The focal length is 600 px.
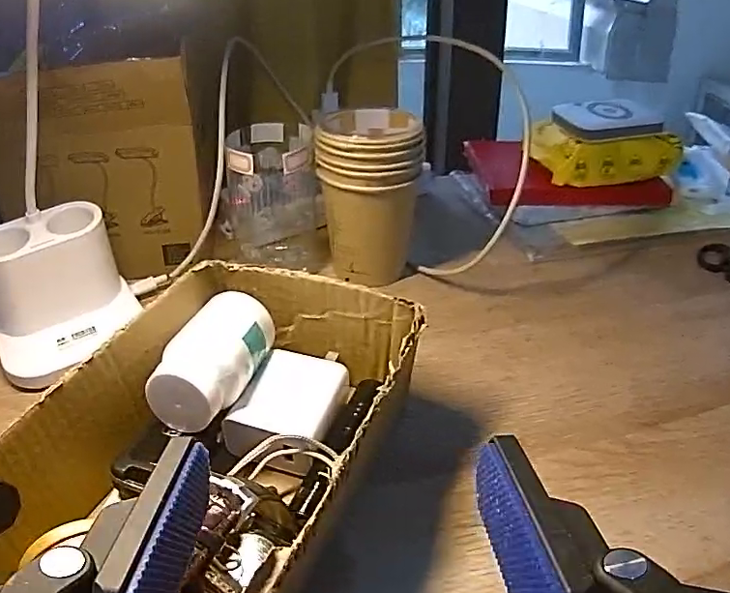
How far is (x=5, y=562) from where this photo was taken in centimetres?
20.7

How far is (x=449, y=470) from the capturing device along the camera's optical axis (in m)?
0.29

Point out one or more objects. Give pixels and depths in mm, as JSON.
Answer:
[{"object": "charger", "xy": [289, 399], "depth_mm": 290}, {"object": "bottle", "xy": [212, 360], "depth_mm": 266}]

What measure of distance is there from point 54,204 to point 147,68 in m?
0.13

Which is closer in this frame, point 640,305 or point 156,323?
point 156,323

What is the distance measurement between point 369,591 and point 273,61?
422 mm

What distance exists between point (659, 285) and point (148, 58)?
399 mm

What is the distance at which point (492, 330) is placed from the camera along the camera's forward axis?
1.277 ft

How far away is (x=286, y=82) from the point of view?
49.9 centimetres

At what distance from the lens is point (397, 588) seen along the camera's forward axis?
23.8 cm

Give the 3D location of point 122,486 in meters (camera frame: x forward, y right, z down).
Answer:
(0.237, -0.105, 0.083)

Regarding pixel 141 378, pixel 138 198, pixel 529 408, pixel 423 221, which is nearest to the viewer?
pixel 141 378

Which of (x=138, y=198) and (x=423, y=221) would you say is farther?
(x=423, y=221)

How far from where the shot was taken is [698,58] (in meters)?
2.06

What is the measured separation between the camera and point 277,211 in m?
0.39

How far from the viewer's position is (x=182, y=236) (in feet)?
1.38

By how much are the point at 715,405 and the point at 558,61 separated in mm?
2203

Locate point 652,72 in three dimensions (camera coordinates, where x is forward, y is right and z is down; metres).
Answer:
(2.092, 1.166, -0.897)
